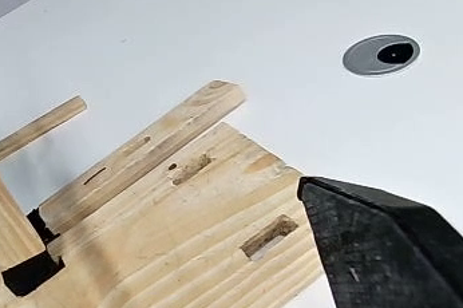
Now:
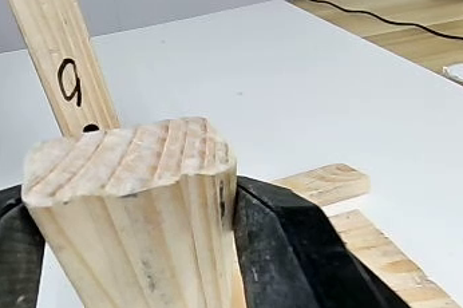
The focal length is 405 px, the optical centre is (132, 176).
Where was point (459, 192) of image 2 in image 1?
[328, 67]
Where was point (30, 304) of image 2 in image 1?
on the gripper
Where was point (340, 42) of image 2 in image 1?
out of view
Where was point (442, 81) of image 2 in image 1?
out of view
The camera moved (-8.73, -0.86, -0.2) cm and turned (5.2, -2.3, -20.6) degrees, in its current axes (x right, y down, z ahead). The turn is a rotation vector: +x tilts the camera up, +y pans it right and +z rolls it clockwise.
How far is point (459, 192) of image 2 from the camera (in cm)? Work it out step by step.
In image 1: (328, 67)
Lens distortion: small
Without the rotation = (328, 67) rotated by (-5.2, 2.3, 20.6) degrees = (365, 182)
Parallax in x = 365 - 459 = -94 px
Pixels from centre = 365 - 132 = 233 px
Depth = (focal length * move right - pixels from centre * move ahead) / parallax = (405 * (-8.73) - 233 * (-0.2)) / (-94) = (-3535.65 - (-46.6)) / (-94) = -3489.05 / (-94) = 37.1 cm
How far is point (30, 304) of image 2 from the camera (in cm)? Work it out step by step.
In image 1: it moves with the camera, so can't triangulate
Estimated depth ≈ 8.4 cm
